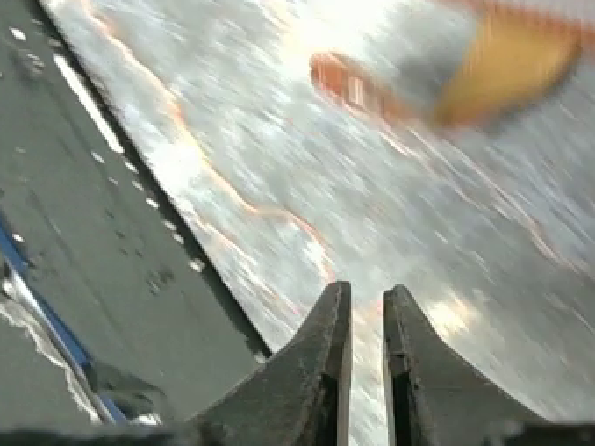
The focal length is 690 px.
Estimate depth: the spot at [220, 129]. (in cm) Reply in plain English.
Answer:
Seen from the camera, the spot at [220, 129] lies at a depth of 18.4 centimetres.
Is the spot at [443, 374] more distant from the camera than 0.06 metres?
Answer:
yes
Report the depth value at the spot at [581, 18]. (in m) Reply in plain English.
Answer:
Seen from the camera, the spot at [581, 18] lies at a depth of 0.127 metres.
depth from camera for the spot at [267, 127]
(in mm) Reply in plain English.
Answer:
The spot at [267, 127] appears at a camera distance of 177 millimetres.
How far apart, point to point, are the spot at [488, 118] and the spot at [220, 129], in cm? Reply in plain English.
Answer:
A string stretched from the spot at [488, 118] to the spot at [220, 129] would measure 7.2 centimetres.
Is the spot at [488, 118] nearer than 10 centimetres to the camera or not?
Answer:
no
